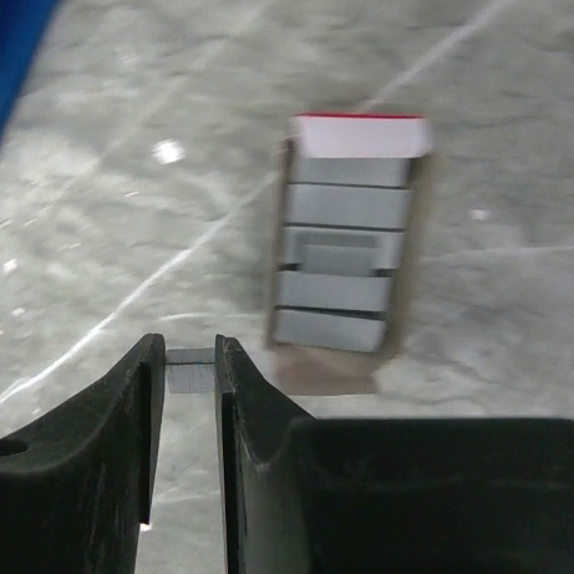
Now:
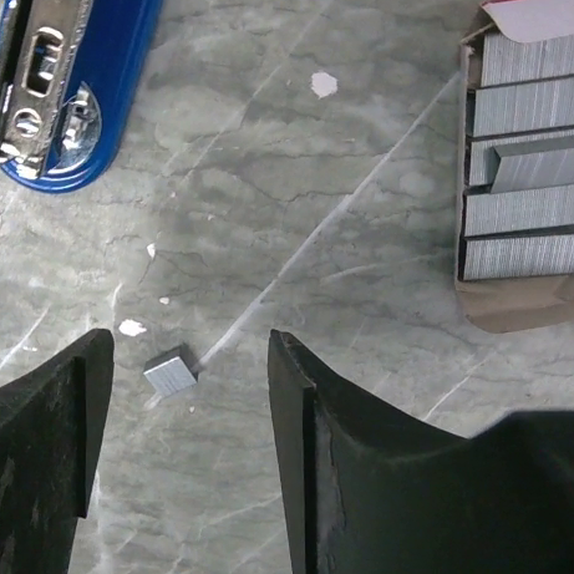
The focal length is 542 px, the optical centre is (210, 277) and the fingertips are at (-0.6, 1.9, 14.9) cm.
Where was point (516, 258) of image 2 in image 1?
[319, 331]
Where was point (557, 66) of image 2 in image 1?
[359, 177]
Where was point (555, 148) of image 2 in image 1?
[354, 245]
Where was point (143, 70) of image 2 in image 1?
[13, 112]
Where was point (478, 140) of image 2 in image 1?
[291, 225]
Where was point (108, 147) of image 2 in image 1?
out of view
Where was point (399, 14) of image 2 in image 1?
[236, 106]
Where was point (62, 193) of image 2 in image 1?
out of view
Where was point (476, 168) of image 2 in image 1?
[289, 248]
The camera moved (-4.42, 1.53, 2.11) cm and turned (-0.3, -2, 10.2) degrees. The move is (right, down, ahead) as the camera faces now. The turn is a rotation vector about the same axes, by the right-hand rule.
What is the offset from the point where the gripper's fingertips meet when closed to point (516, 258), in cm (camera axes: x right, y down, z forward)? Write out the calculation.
Same point in image 1: (319, 331)
Lens distortion: small
Without the rotation = (319, 331) rotated by (0.3, 2, -10.2) degrees = (346, 307)
Shift in x = 346 - 516 = -170 px
Pixels from centre = 346 - 210 = 136 px
Depth = (focal length * move right - pixels from centre * move ahead) / shift = (542 * (-4.42) - 136 * 2.11) / (-170) = (-2395.64 - 286.96) / (-170) = -2682.6 / (-170) = 15.8 cm
Right of the camera = (x - centre x) * depth / focal length = (516 - 210) * 15.8 / 542 = 8.9 cm
Down from the camera = (y - centre y) * depth / focal length = (258 - 277) * 15.8 / 542 = -0.6 cm
Offset = (right, down, depth) - fingertips = (8.9, -0.6, 15.8) - (-0.6, 1.9, 14.9) = (9.5, -2.5, 0.9) cm
Between the fingers? no
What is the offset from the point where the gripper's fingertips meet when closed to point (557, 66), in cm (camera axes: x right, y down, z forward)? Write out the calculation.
Same point in image 1: (359, 177)
Lens distortion: small
Without the rotation = (359, 177) rotated by (0.3, 2, -10.2) degrees = (359, 146)
Shift in x = 359 - 557 = -198 px
Pixels from centre = 359 - 210 = 149 px
Depth = (focal length * move right - pixels from centre * move ahead) / shift = (542 * (-4.42) - 149 * 2.11) / (-198) = (-2395.64 - 314.39) / (-198) = -2710.03 / (-198) = 13.7 cm
Right of the camera = (x - centre x) * depth / focal length = (557 - 210) * 13.7 / 542 = 8.8 cm
Down from the camera = (y - centre y) * depth / focal length = (66 - 277) * 13.7 / 542 = -5.3 cm
Offset = (right, down, depth) - fingertips = (8.8, -5.3, 13.7) - (-0.6, 1.9, 14.9) = (9.4, -7.2, -1.2) cm
Between the fingers? no
